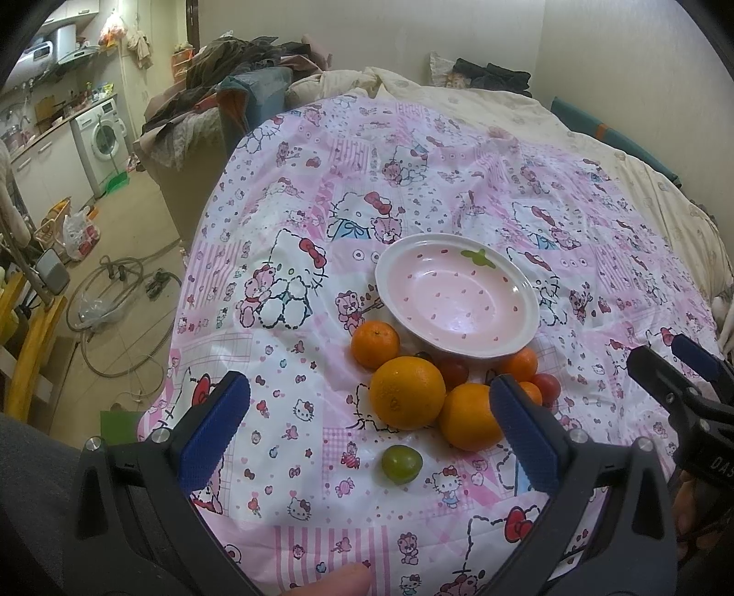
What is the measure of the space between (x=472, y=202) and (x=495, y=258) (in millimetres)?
149

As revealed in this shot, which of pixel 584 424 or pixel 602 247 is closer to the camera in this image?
pixel 584 424

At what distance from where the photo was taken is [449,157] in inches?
21.32

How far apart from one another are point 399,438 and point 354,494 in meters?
0.062

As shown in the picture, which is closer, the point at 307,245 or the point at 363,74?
the point at 307,245

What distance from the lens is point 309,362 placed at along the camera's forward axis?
249mm

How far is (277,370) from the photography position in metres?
0.235

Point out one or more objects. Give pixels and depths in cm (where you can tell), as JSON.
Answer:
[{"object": "washing machine", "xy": [103, 135]}, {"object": "empty pink strawberry-patterned plate", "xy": [458, 298], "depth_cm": 32.9}, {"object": "green fruit", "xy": [401, 463], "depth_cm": 18.3}]

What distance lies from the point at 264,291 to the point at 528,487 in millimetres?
319

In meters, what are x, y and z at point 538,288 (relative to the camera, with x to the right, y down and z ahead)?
(0.229, -0.008, 0.332)

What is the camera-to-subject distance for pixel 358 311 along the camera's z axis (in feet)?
0.957

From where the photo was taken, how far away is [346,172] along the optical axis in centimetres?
49.1

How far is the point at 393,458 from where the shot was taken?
188mm

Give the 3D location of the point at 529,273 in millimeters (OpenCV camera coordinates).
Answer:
(224, -28, 348)

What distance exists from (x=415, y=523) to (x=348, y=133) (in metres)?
0.684

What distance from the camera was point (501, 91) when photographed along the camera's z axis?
1022mm

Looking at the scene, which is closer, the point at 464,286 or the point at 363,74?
the point at 464,286

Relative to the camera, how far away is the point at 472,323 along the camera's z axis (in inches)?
11.91
